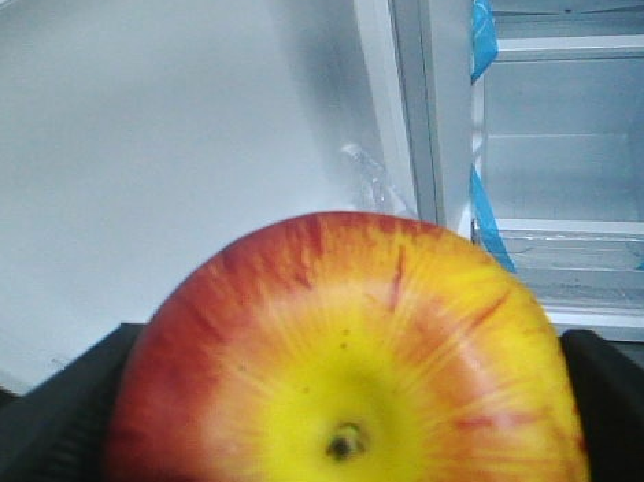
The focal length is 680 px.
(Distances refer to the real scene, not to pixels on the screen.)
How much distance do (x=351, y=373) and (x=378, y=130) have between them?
394mm

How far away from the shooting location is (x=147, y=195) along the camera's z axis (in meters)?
0.439

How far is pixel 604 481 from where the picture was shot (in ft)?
0.239

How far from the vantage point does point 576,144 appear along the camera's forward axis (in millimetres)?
1166

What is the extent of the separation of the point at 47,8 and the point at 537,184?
97.1cm

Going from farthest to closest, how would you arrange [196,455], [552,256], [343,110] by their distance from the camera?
[552,256] > [343,110] > [196,455]

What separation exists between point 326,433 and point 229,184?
399mm

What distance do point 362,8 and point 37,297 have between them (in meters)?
0.268

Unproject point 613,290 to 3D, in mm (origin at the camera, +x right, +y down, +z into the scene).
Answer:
(443, 76, 1020)

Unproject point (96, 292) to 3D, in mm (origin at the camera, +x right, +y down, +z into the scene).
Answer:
(-153, 35, 478)

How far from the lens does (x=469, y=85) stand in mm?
697

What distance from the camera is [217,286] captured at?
95 millimetres

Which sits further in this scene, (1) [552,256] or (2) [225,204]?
(1) [552,256]

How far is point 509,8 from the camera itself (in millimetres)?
1053

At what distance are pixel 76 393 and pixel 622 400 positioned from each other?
0.070m

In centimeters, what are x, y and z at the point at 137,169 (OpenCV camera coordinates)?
(-11.2, -4.4, 41.9)

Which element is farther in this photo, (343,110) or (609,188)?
(609,188)

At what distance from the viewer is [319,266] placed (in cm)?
9.4

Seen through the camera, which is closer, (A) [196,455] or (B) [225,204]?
(A) [196,455]

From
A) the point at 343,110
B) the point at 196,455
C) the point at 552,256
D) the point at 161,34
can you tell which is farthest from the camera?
the point at 552,256

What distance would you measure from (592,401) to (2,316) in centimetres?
40.1

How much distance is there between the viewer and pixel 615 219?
1.087 metres

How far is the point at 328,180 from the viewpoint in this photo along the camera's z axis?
1.767ft
